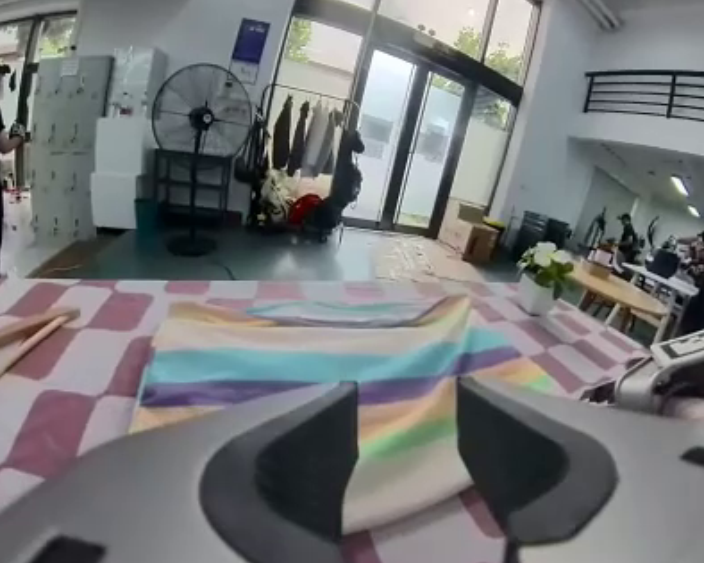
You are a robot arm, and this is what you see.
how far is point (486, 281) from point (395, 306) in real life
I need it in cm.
266.4 cm.

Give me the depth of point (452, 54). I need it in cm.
267.8 cm.

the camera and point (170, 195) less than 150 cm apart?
No.

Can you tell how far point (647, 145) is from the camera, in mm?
2132 mm.

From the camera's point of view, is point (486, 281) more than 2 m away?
Yes.

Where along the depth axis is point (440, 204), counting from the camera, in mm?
3687 mm.

